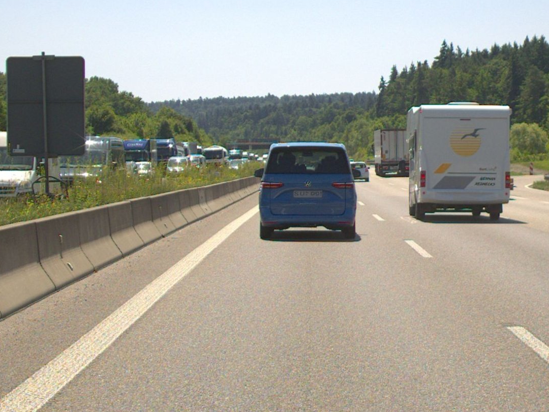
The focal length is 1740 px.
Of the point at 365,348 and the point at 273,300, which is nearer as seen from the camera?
the point at 365,348

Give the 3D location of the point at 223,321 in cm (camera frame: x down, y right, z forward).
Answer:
(104, -46, 1588)

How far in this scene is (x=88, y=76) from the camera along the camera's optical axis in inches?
1115

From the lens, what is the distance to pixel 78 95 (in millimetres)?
28336

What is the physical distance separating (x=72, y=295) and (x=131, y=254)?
7331 mm

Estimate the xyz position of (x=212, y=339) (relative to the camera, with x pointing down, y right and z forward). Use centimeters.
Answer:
(108, -51, 1435)

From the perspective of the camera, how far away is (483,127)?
4289 centimetres

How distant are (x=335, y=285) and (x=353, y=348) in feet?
21.3

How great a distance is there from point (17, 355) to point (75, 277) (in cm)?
713

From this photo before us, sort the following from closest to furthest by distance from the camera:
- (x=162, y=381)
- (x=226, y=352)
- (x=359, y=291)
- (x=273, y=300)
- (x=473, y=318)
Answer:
(x=162, y=381)
(x=226, y=352)
(x=473, y=318)
(x=273, y=300)
(x=359, y=291)

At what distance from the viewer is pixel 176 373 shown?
39.6ft

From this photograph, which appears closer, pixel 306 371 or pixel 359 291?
pixel 306 371

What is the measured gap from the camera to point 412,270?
22.9m

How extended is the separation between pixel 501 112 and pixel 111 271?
72.5ft

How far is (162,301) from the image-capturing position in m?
17.9

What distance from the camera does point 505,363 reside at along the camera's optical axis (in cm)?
1260

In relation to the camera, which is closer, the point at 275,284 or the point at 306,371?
the point at 306,371

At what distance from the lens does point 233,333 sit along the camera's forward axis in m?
14.8

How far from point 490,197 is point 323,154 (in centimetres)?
1185

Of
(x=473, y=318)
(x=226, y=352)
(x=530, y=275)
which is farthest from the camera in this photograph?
(x=530, y=275)

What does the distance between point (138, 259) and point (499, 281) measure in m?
6.16

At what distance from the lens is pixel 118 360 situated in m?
12.8

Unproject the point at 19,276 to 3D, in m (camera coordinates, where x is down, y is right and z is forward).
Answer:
(0.70, -2.54, 17.46)
